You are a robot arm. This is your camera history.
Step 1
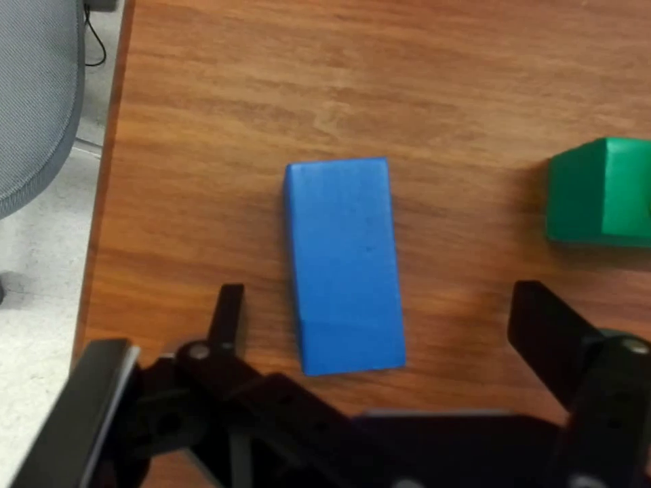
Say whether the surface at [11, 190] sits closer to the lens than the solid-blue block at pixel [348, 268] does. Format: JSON {"value": false}
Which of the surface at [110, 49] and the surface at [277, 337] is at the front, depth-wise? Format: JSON {"value": "surface at [277, 337]"}
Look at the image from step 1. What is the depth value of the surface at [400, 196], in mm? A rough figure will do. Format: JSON {"value_mm": 178}
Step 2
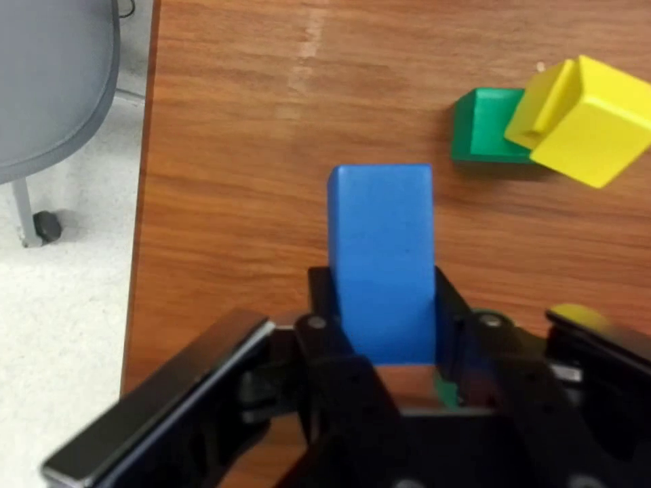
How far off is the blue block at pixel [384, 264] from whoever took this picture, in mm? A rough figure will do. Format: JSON {"value_mm": 156}
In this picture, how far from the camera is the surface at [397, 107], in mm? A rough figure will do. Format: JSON {"value_mm": 254}
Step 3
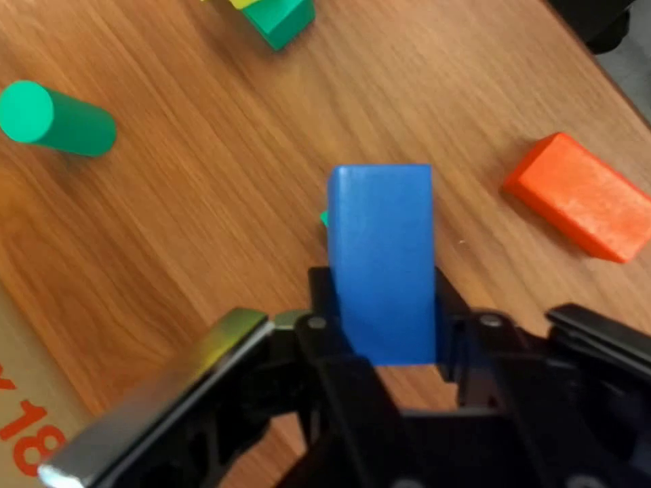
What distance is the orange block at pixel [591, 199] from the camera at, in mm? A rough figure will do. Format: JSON {"value_mm": 227}
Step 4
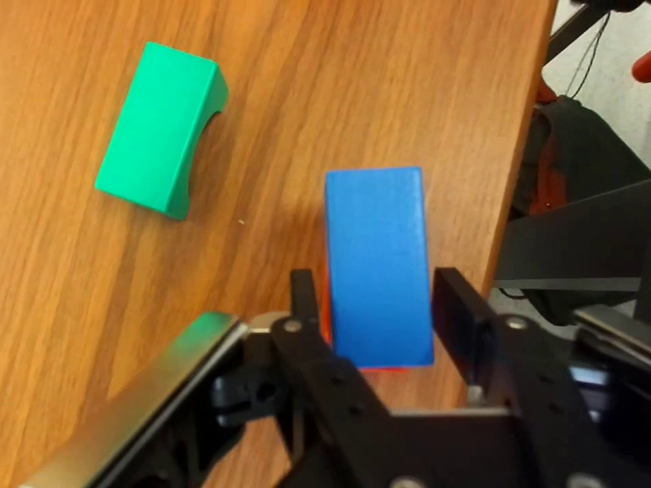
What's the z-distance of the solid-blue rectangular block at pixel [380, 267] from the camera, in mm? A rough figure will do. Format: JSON {"value_mm": 154}
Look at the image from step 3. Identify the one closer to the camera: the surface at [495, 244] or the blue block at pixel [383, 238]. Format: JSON {"value": "blue block at pixel [383, 238]"}
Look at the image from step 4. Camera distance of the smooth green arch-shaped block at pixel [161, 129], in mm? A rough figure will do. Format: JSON {"value_mm": 186}
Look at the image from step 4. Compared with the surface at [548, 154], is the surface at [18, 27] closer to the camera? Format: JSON {"value": true}
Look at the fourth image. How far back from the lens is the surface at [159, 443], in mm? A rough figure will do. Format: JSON {"value_mm": 86}
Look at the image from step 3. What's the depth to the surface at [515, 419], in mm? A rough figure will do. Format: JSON {"value_mm": 87}
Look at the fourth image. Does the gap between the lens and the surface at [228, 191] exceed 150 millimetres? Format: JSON {"value": true}
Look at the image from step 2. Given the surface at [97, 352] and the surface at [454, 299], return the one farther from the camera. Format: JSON {"value": "surface at [97, 352]"}
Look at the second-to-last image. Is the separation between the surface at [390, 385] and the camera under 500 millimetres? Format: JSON {"value": true}
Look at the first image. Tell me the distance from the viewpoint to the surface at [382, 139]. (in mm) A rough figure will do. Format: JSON {"value_mm": 178}
